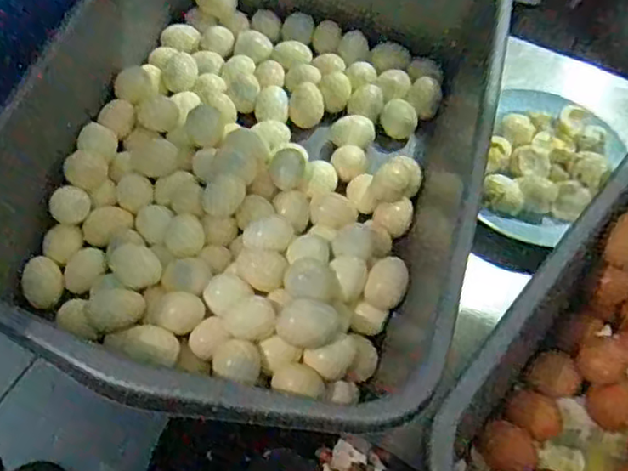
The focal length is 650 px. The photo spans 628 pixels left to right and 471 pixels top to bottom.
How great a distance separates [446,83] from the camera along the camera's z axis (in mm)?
804

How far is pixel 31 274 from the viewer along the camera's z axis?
62.3 centimetres

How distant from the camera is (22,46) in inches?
23.49

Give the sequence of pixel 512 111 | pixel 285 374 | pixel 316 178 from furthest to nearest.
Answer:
pixel 512 111 > pixel 316 178 > pixel 285 374

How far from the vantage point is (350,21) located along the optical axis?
33.23 inches

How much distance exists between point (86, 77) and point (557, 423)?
1.944 ft

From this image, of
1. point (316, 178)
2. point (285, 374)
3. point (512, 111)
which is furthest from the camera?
point (512, 111)

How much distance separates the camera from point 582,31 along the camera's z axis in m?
1.155

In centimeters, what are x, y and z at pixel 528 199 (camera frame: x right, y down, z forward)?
(23.5, -4.1, 74.8)

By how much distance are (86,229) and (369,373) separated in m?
0.323

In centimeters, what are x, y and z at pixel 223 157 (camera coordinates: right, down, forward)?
(-10.1, -8.5, 69.7)

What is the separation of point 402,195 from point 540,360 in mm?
211

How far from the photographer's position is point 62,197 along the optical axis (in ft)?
2.146

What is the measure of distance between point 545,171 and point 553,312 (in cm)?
20.6

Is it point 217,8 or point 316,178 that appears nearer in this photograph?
point 316,178

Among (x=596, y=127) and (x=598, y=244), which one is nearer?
(x=598, y=244)

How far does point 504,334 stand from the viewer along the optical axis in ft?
1.698

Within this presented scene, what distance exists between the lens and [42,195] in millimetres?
641

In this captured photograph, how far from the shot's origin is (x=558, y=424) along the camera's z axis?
2.008 feet

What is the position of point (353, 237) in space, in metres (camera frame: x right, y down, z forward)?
(0.036, 0.002, 0.647)

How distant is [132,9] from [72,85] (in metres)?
0.146

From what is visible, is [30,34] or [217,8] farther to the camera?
[217,8]

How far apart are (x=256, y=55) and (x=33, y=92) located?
0.983ft
